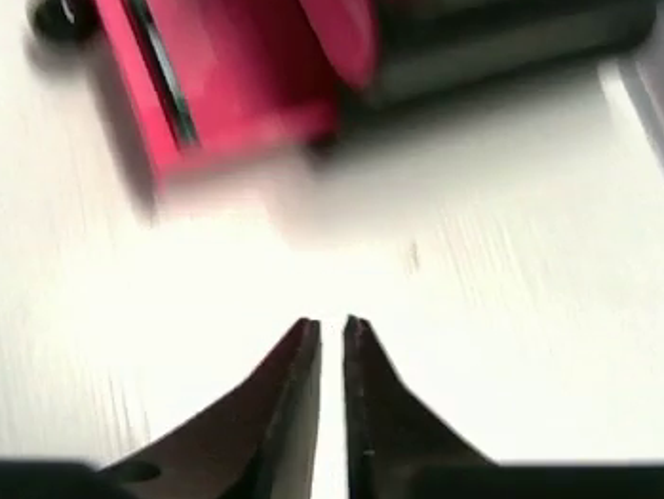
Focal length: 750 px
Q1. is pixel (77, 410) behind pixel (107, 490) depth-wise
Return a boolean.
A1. True

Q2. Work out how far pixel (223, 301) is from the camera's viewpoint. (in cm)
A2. 33.6 centimeters.

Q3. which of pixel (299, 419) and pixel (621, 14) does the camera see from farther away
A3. Pixel (621, 14).

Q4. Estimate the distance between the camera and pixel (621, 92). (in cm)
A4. 43.7 centimeters.

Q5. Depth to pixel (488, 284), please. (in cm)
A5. 37.1 centimeters.

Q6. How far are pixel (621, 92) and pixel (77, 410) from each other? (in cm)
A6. 34.5 centimeters.

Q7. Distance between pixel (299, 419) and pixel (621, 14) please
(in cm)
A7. 30.8 centimeters.

